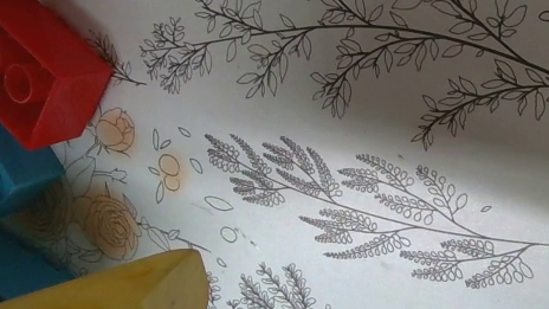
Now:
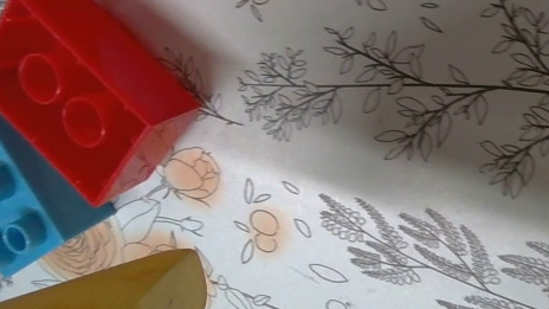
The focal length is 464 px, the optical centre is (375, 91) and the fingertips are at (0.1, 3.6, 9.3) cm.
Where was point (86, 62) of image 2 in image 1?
[15, 35]
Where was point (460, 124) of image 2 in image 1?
[294, 61]
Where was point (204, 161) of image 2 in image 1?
[122, 119]
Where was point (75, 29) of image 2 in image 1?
[11, 14]
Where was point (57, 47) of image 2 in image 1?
out of view
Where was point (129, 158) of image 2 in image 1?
[49, 107]
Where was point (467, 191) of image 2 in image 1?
[307, 117]
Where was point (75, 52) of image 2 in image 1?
[7, 29]
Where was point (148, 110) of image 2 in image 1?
[59, 66]
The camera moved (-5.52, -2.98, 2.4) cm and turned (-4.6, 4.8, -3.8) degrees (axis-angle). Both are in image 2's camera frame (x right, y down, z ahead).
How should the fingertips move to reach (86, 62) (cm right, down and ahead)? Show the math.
In image 1: (15, 35)
Lens distortion: small
Without the rotation = (15, 35) rotated by (4.6, -4.8, 3.8) degrees = (-52, -36)
Parallax in x = -52 - 86 = -138 px
Pixels from centre = -52 - 375 = -427 px
Depth = (focal length × move right - pixels from centre × move ahead) / parallax = (464 × (-5.52) - (-427) × 2.4) / (-138) = (-2561.28 - (-1024.8)) / (-138) = -1536.48 / (-138) = 11.1 cm
Right of the camera = (x - centre x) × depth / focal length = (86 - 375) × 11.1 / 464 = -6.9 cm
Down from the camera = (y - centre y) × depth / focal length = (62 - 91) × 11.1 / 464 = -0.7 cm
From the fingertips = (right, down, depth) - fingertips = (-6.9, -0.7, 11.1) - (0.1, 3.6, 9.3) = (-7.0, -4.3, 1.8) cm
Would closing now pinch that exact spot? no
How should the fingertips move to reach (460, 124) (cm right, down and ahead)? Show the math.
In image 1: (294, 61)
Lens distortion: small
Without the rotation = (294, 61) rotated by (4.6, -4.8, 3.8) degrees = (256, 16)
Parallax in x = 256 - 460 = -204 px
Pixels from centre = 256 - 375 = -119 px
Depth = (focal length × move right - pixels from centre × move ahead) / parallax = (464 × (-5.52) - (-119) × 2.4) / (-204) = (-2561.28 - (-285.6)) / (-204) = -2275.68 / (-204) = 11.2 cm
Right of the camera = (x - centre x) × depth / focal length = (460 - 375) × 11.2 / 464 = 2.1 cm
Down from the camera = (y - centre y) × depth / focal length = (124 - 91) × 11.2 / 464 = 0.8 cm
From the fingertips = (right, down, depth) - fingertips = (2.1, 0.8, 11.2) - (0.1, 3.6, 9.3) = (2.0, -2.8, 1.9) cm
Would closing now pinch that exact spot? no
